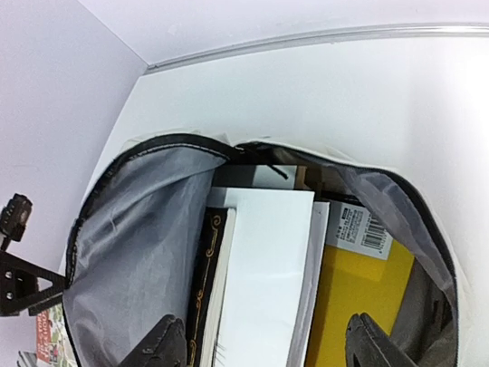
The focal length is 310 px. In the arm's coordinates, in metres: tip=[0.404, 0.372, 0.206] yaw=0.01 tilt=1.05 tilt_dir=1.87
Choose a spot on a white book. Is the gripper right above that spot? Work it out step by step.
White book: at (266, 266)
Where the gripper would land: (371, 325)
Error right in the picture ≈ -0.054 m
Error up in the picture ≈ 0.046 m
Picture right, in the arm's axes = (cos(yaw), sin(yaw)) = (cos(0.01), sin(0.01)) = (1.000, 0.010)
Picture up, in the arm's axes = (-sin(yaw), cos(yaw)) = (-0.010, 1.000)
Move = error right * picture right + error up * picture up = -0.054 * (1.000, 0.010) + 0.046 * (-0.010, 1.000) = (-0.054, 0.045) m
New position = tip + move = (0.404, 0.372) + (-0.054, 0.045) = (0.350, 0.417) m
Length of the move = sqrt((-0.054)^2 + 0.045^2) = 0.070 m
Lined up (within 0.02 m)? 0.070 >= 0.02, so no
